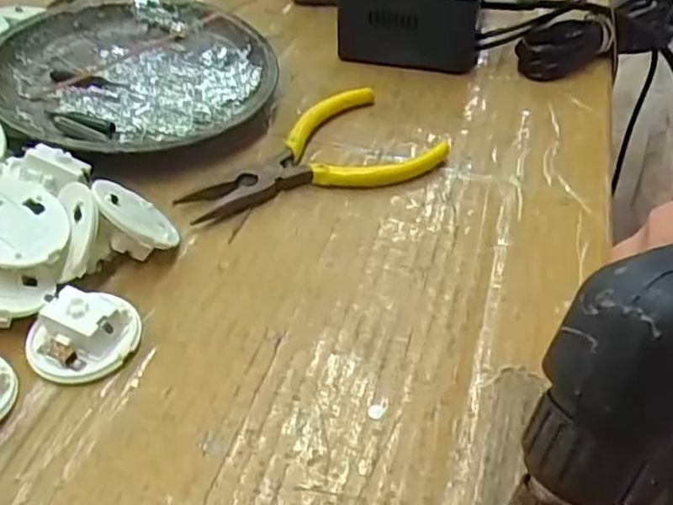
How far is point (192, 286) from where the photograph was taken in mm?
262

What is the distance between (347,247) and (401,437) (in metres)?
0.090

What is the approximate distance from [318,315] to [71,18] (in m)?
0.242

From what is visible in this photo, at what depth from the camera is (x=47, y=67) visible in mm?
357

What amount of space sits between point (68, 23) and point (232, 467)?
281mm

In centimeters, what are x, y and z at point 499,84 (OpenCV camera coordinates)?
(9.0, -9.3, 37.1)

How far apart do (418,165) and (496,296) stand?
8.0 centimetres

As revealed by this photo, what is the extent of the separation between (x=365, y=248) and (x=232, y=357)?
7.5 cm

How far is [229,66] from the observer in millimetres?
370

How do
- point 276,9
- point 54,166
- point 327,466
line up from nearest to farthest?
point 327,466, point 54,166, point 276,9

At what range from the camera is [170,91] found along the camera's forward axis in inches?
13.92

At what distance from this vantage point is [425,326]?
0.254 metres

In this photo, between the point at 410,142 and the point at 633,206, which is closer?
the point at 410,142

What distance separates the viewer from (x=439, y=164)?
0.319m

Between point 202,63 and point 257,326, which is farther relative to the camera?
point 202,63

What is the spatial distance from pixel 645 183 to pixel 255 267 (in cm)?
60.1

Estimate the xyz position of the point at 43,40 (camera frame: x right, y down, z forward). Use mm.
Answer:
(-159, -114, 364)

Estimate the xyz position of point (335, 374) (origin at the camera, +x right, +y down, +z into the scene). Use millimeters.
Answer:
(0, 43, 237)

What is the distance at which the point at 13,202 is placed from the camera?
0.819ft

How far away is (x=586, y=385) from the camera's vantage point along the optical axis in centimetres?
10.4

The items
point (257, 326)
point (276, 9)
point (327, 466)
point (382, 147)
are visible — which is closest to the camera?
point (327, 466)

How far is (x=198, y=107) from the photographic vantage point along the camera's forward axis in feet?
1.135

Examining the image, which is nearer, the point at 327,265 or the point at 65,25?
the point at 327,265
